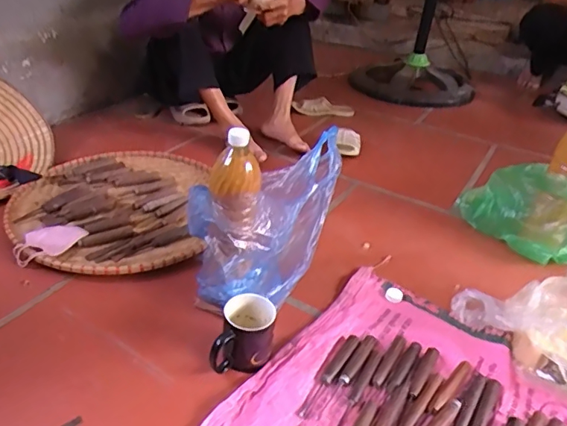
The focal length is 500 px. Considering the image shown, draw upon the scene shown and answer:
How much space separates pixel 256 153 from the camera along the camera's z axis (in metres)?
1.350

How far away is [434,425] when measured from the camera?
73.8 centimetres

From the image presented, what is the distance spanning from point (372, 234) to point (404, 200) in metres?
0.187

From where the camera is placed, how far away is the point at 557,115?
1.937 meters

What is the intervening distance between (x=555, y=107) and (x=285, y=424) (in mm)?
1693

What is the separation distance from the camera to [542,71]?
2103 mm

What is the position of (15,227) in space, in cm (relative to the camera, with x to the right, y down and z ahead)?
(-57.9, 3.2, 102.6)

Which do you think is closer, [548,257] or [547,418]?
[547,418]

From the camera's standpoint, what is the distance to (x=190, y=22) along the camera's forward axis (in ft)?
4.083

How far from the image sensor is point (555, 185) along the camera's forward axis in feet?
3.514

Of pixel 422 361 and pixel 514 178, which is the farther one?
pixel 514 178

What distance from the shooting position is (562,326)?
75.9cm

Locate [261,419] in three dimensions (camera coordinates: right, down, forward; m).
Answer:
(-0.032, 0.292, 0.703)

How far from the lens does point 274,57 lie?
1.550 m

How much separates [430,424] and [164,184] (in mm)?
794

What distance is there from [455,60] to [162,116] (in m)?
1.314

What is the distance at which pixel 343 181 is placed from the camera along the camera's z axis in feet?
4.389

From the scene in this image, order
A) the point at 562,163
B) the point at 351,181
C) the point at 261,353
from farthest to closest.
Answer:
the point at 351,181 > the point at 562,163 > the point at 261,353

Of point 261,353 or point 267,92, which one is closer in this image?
point 261,353

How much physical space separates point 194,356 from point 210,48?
943 mm

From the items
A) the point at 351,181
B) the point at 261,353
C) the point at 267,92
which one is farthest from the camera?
the point at 267,92

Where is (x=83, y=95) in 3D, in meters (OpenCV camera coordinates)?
(-0.622, -0.364, 1.499)

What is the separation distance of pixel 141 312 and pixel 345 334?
13.90 inches
